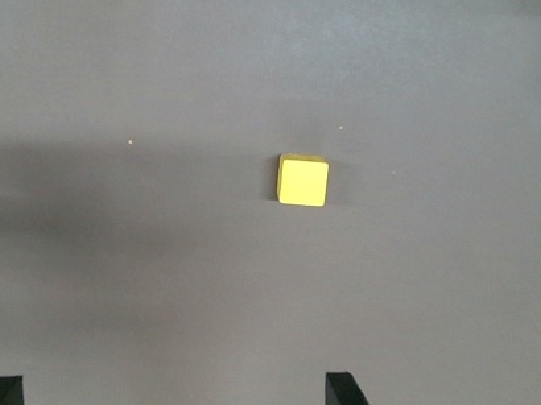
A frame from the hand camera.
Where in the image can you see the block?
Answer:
[302, 180]
